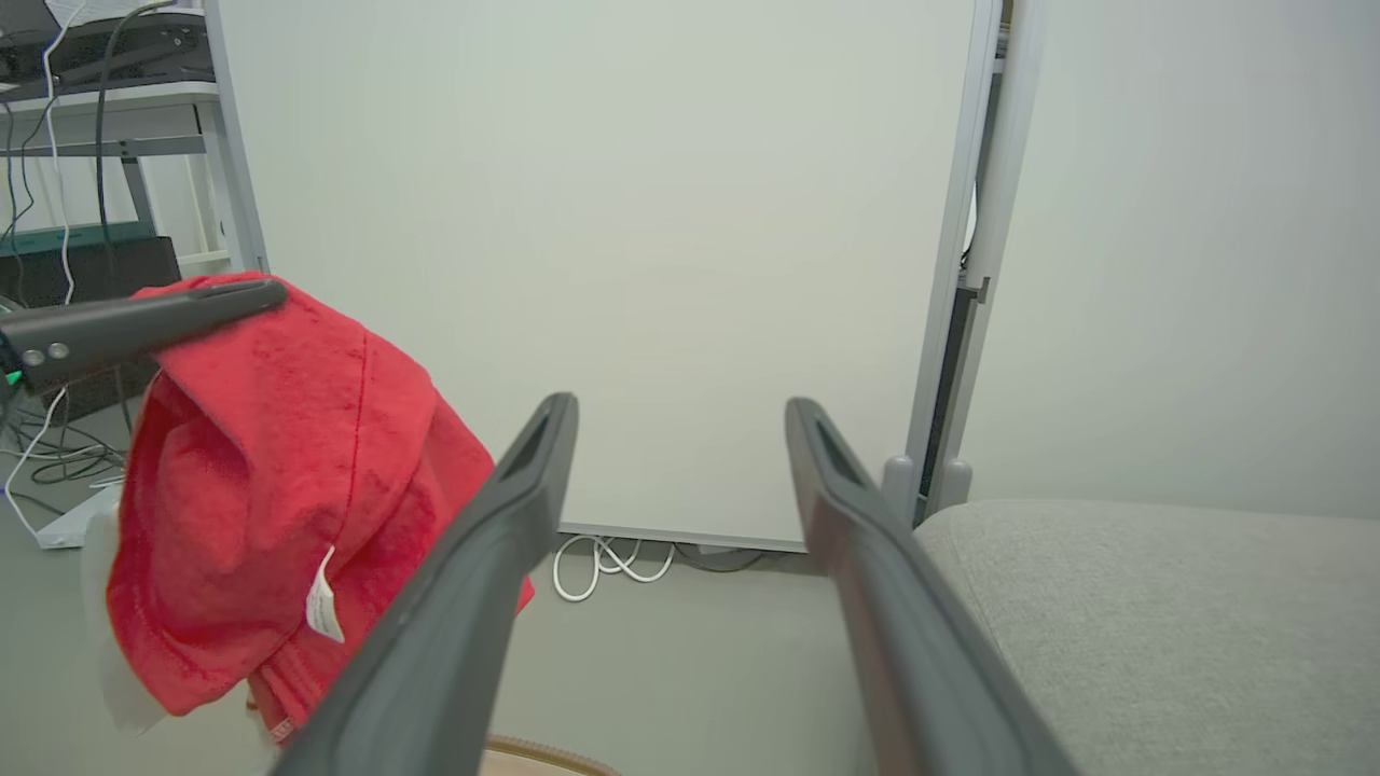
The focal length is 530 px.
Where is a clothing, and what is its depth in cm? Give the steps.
Pixel: (308, 459)
Opposite edges: (133, 670), (380, 339)
Size in the image = √((380 - 133)² + (670 - 339)²) = 413 px
True size ≈ 15.2 cm
Distance = focal length · true size / size in the image = 530 · 15.2 / 413 = 19.5 cm
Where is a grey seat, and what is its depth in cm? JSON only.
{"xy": [1181, 621], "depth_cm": 30.9}
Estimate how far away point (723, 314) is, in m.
0.72
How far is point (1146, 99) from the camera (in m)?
0.56
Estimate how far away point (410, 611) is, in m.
0.06
